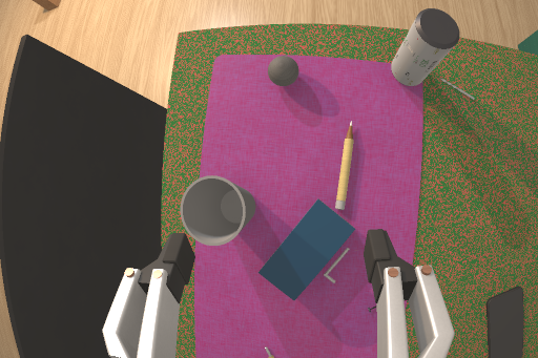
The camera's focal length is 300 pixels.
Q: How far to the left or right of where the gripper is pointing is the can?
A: 14.8cm right
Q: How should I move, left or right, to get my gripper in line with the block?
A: right
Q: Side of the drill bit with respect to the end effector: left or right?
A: right
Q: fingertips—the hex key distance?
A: 27.8cm
